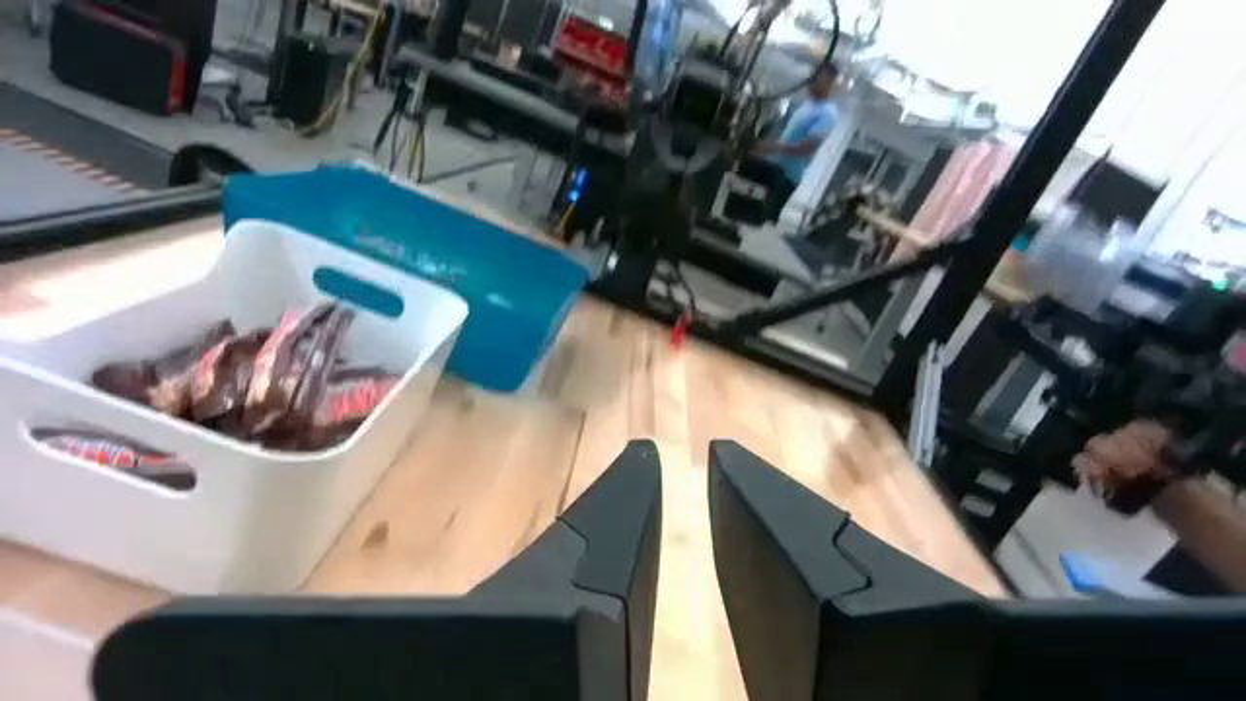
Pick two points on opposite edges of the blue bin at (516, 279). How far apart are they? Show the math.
True size: about 24.7 cm
Edges: (224, 192), (555, 334)
Size in pixels = sqrt((555 - 224)^2 + (334 - 192)^2) = 360 px
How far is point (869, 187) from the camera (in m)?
3.741
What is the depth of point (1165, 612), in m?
0.035
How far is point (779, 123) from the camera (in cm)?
57.4
